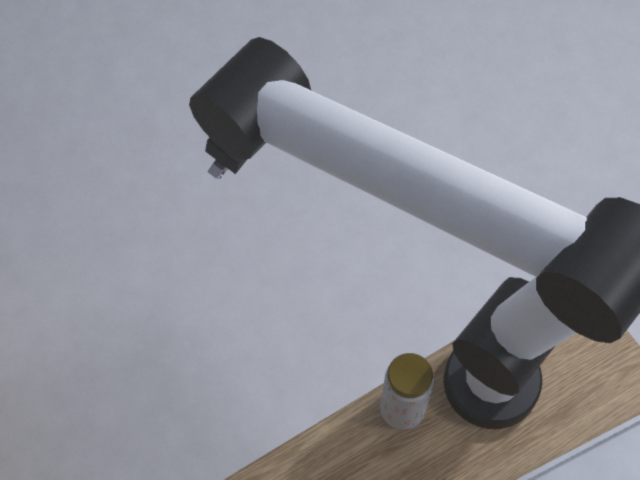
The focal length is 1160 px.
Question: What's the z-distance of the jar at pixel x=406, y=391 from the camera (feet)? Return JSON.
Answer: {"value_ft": 5.1}

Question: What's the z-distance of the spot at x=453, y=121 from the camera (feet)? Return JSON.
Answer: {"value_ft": 9.3}

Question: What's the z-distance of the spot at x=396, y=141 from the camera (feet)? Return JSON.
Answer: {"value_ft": 4.5}

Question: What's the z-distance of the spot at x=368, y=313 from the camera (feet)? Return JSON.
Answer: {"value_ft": 8.6}

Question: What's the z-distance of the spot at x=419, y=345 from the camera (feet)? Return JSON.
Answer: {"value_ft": 8.5}

